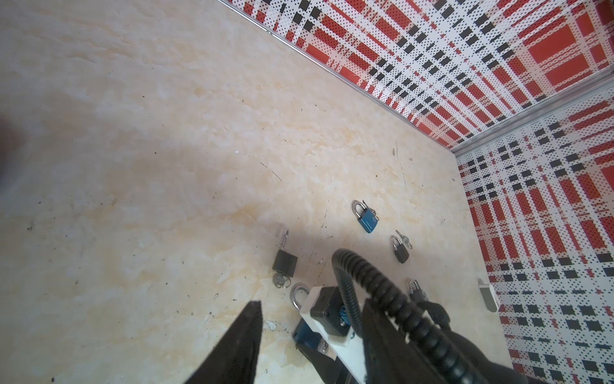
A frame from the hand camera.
### Robot, how far forward along the gripper's pointing direction is the blue padlock at (x=367, y=218) from your fingertips in cm? Format: JSON
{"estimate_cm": 31.4}

### Where's the blue padlock at (x=367, y=218) relative to the claw, left or right? Format: JSON
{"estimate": "right"}

